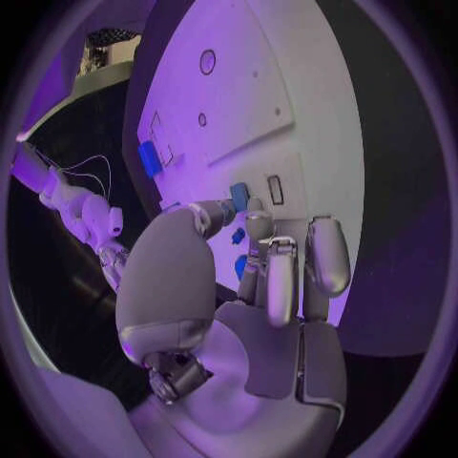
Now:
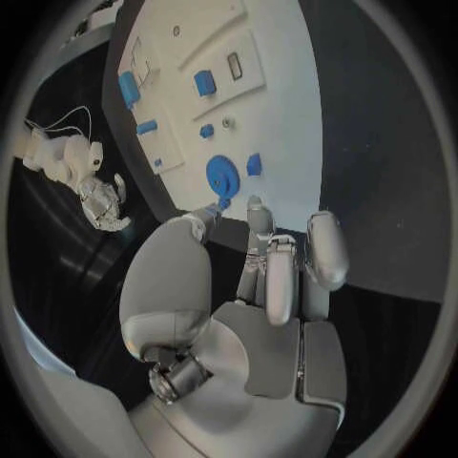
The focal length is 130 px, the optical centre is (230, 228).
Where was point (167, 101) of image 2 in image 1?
[193, 190]
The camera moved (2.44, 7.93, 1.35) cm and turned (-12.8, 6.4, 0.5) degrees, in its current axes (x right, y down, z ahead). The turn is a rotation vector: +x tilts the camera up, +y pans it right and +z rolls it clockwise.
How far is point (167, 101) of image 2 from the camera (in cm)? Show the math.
Match in image 1: (193, 190)
Lens distortion: too large to triangulate
Estimated depth: about 16.0 cm
